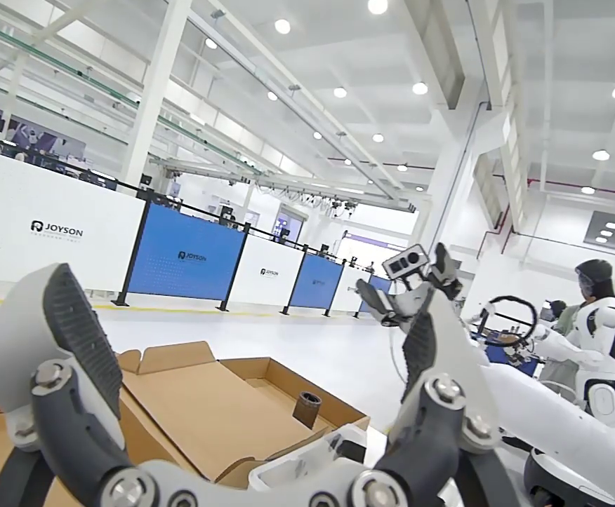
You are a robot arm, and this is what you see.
Hey, which is nearer the camera, the spot at pixel x=336, y=213 or the dark sleeve @ x=307, y=406? Answer in JSON. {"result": "dark sleeve @ x=307, y=406"}
What's the distance from my viewpoint to the spot at pixel x=371, y=20 (m)? Answer in JSON. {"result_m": 4.79}
Tell me if the spot at pixel x=450, y=388 is nearer to the camera than 0.1 m. Answer in JSON. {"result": true}
camera to the spot at pixel x=426, y=157 distance pls
(in m) Answer in JSON. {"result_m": 8.21}
Camera-to-spot at pixel x=208, y=259 range (m)? Answer in JSON. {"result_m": 3.81}
Say how far the spot at pixel x=484, y=188 is from the dark sleeve @ x=307, y=406. (in m) Answer in JSON. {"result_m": 8.78}
I need to know: is the spot at pixel x=484, y=188 nearer the camera than the spot at pixel x=269, y=383 is? Answer in JSON. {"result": false}
